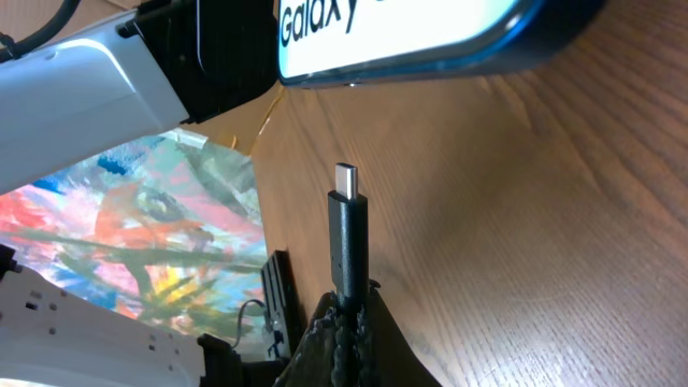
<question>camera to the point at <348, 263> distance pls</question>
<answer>Roughly 8.3 cm from the viewpoint.</answer>
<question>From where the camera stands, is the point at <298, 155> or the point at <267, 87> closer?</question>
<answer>Pretty sure it's the point at <267, 87>.</answer>
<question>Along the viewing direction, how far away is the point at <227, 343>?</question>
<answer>Looks like 40.6 cm.</answer>
